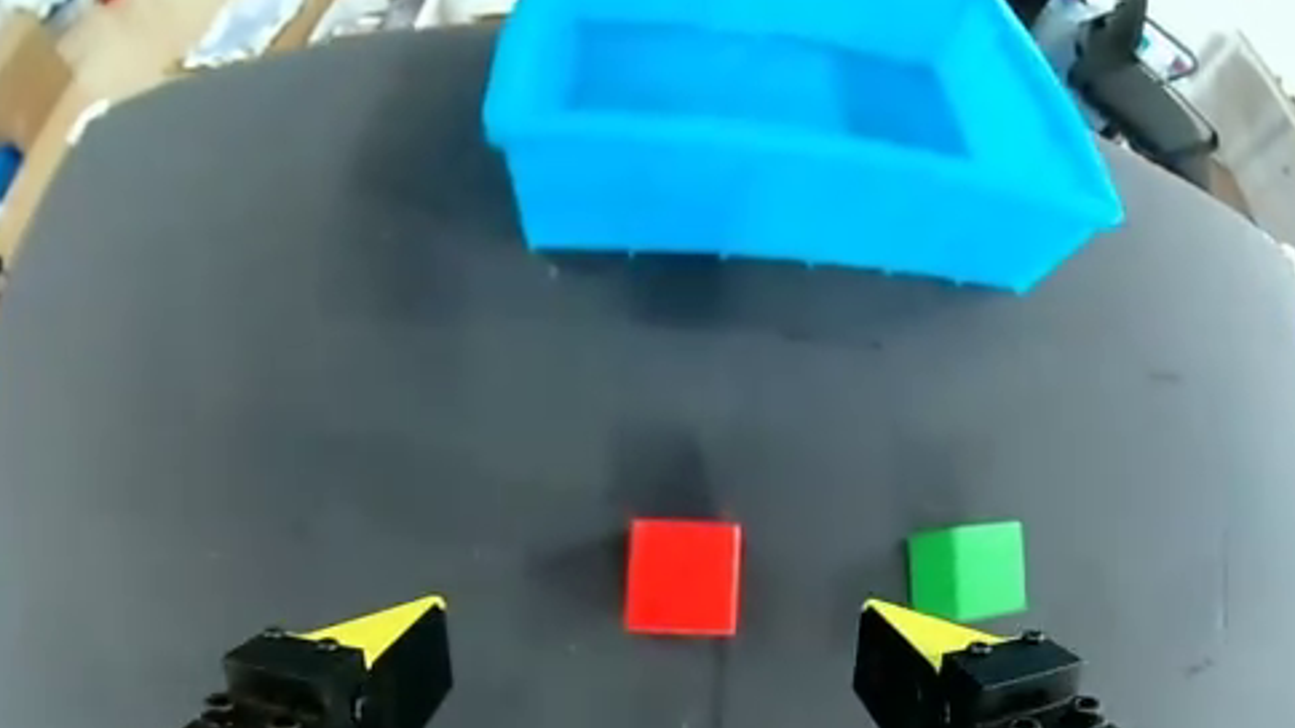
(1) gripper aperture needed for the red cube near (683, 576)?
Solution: That'd be about 1.2 inches.
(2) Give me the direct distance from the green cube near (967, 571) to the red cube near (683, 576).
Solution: About 3.5 inches apart.
